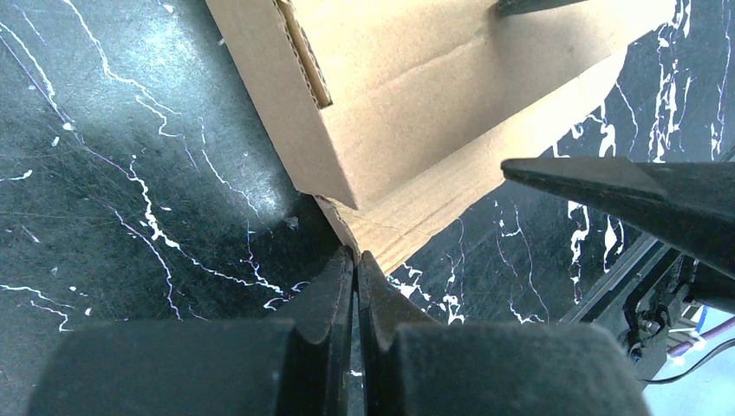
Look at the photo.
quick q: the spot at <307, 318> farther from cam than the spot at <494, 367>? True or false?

True

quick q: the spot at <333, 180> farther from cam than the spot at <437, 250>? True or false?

False

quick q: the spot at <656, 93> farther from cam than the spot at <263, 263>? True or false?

True

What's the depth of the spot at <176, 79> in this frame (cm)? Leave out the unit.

12.2

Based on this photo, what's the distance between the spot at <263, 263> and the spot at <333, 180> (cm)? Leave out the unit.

5.7

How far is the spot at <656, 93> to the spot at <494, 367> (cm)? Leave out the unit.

33.4

